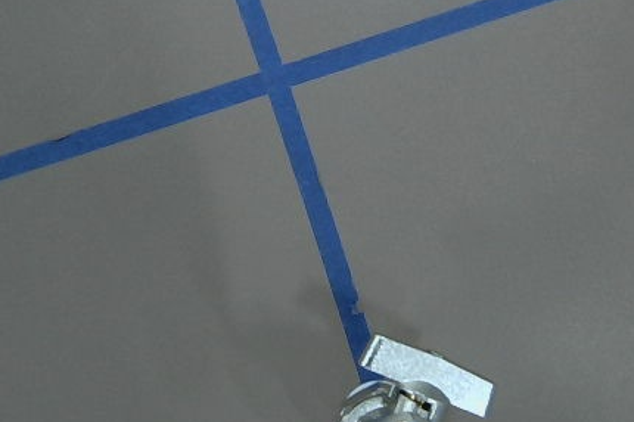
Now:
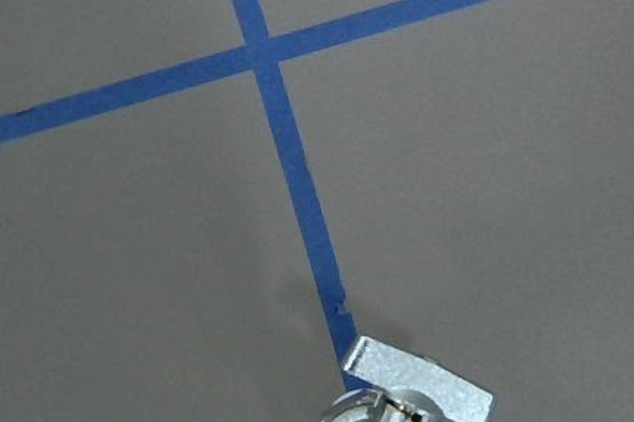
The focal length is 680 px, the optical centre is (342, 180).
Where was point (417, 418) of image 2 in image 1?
[427, 406]
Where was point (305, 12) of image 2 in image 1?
[314, 40]
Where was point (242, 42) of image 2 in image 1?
[257, 69]
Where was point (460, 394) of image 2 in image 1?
[464, 384]
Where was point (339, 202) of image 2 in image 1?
[350, 213]
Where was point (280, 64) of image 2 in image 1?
[293, 88]
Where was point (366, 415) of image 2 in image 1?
[381, 404]
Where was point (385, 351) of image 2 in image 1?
[397, 348]
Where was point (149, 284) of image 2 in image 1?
[180, 291]
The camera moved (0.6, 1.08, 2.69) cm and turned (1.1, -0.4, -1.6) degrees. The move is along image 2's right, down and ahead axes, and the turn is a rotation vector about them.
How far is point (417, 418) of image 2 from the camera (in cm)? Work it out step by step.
Same point in image 1: (427, 406)
Lens distortion: small
With the camera's turn undone = (427, 406) rotated by (-1.1, 0.4, 1.6) degrees = (426, 423)
Parallax in x = 426 - 417 = 9 px, too small to triangulate
Depth ≈ 21.1 cm
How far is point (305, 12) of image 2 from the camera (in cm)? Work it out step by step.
Same point in image 1: (314, 40)
Lens distortion: small
With the camera's turn undone = (314, 40) rotated by (-1.1, 0.4, 1.6) degrees = (323, 53)
Parallax in y = 53 - 12 = 41 px
Pixels from centre = 53 - 180 = -127 px
Depth = (focal length * move down - pixels from centre * move ahead) / parallax = (680 * 1.08 - (-127) * 2.69) / 41 = (734.4 - (-341.63)) / 41 = 1076.03 / 41 = 26.2 cm
